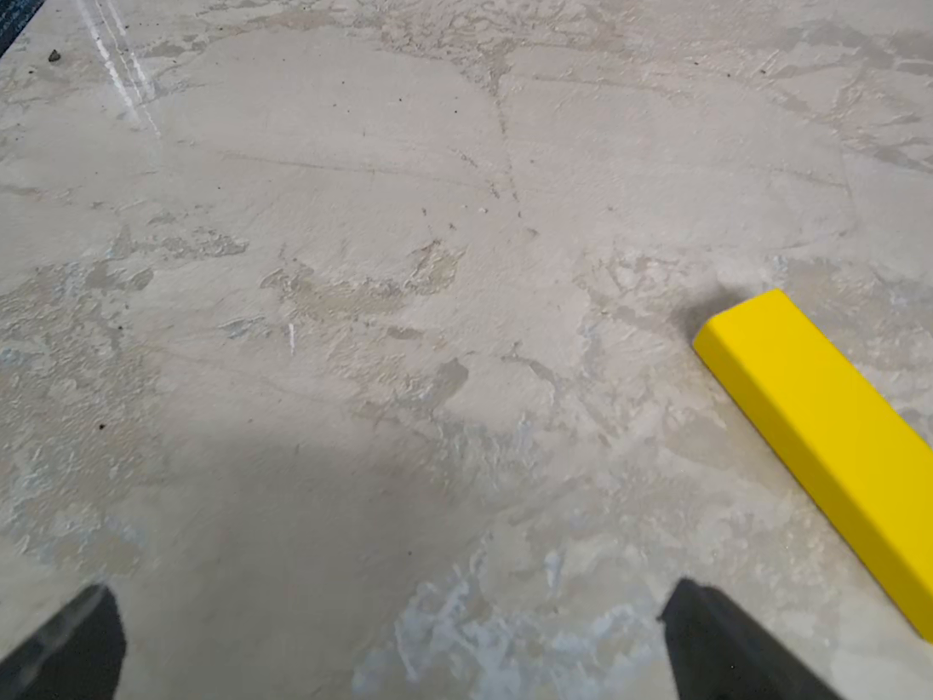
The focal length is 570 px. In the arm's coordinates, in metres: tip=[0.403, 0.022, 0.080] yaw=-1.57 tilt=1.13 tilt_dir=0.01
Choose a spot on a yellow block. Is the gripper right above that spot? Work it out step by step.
Yellow block: pixel (872, 467)
Where the gripper would land: (419, 667)
Error right in the image ≈ 0.125 m
Error up in the image ≈ 0.042 m
Image right, in the arm's axes = (cos(yaw), sin(yaw)) = (cos(-1.57), sin(-1.57)) = (0.001, -1.000)
Image up, in the arm's axes = (-sin(yaw), cos(yaw)) = (1.000, 0.001)
Move = error right × image right + error up × image up = 0.125 × (0.001, -1.000) + 0.042 × (1.000, 0.001) = (0.042, -0.125) m
Goal = tip + move = (0.403, 0.022) + (0.042, -0.125) = (0.445, -0.103) m
Length of the move = √(0.042² + (-0.125)²) = 0.132 m
Lined up (within 0.02 m)? 0.132 ≥ 0.02, so no
